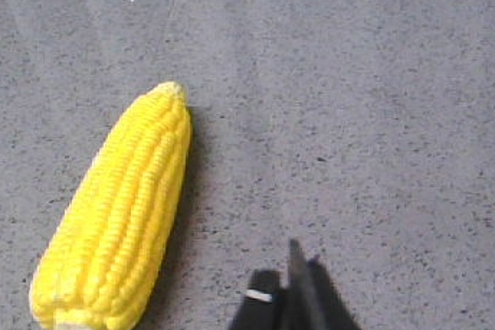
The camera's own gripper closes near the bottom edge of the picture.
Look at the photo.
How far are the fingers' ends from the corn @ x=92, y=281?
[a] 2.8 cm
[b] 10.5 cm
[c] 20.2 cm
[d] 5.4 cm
c
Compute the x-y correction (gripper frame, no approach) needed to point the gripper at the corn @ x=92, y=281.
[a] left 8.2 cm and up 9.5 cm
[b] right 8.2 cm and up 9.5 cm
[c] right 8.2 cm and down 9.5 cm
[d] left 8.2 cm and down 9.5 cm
d
